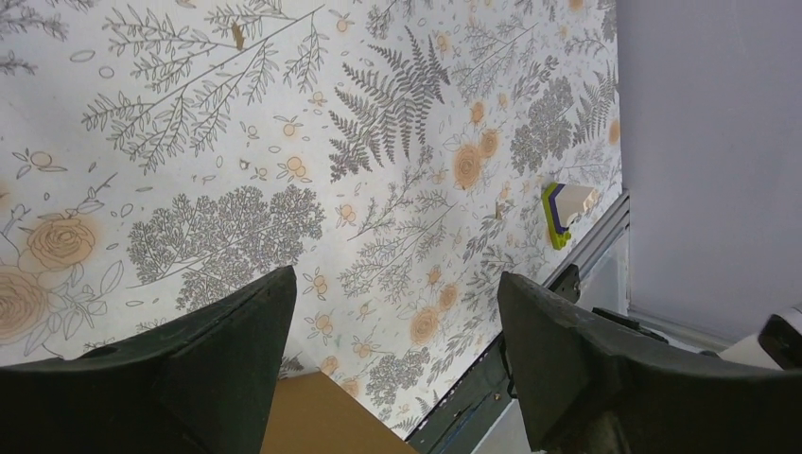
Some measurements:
Query: You're trying to reach the box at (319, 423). Move left or right?
Result: left
